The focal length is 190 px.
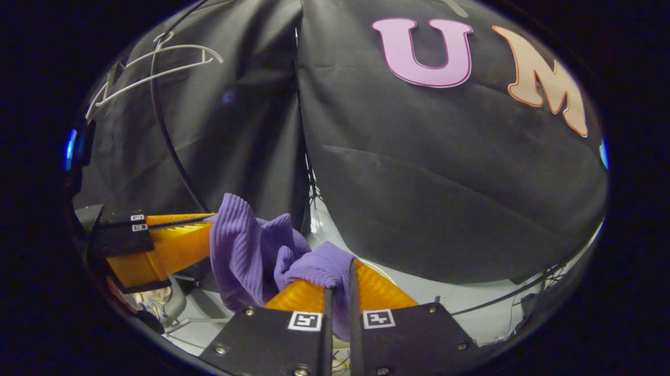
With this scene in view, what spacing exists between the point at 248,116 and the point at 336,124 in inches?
12.39

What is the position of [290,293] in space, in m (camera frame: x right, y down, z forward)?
(-0.025, 0.067, 0.082)

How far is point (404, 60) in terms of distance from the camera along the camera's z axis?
14.60 inches

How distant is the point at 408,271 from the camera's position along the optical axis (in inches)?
30.11

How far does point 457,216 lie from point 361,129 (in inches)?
18.36

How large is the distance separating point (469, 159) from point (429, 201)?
0.212m

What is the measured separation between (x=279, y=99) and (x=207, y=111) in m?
0.280

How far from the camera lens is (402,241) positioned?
696 millimetres

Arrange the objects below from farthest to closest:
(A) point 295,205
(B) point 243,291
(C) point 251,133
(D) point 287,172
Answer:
(A) point 295,205
(D) point 287,172
(C) point 251,133
(B) point 243,291

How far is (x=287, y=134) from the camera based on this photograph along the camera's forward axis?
2.208 feet

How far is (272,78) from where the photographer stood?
1.681 feet

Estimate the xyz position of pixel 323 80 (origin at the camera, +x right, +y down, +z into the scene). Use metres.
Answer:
(-0.045, -0.442, 0.545)

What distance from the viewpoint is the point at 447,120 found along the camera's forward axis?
0.394 m

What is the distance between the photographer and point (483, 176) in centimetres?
38.9

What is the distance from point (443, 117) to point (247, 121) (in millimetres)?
615

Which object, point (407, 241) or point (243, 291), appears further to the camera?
point (407, 241)

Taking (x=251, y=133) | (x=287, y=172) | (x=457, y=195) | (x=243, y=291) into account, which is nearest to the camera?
(x=243, y=291)

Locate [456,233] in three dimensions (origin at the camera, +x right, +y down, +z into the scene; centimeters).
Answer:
(43.7, 18.4, 52.4)

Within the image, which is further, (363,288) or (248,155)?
(248,155)

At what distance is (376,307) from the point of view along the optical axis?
6.9 cm

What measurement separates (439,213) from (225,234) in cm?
61.6

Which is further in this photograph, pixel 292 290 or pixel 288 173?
pixel 288 173

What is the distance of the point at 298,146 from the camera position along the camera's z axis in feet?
2.339
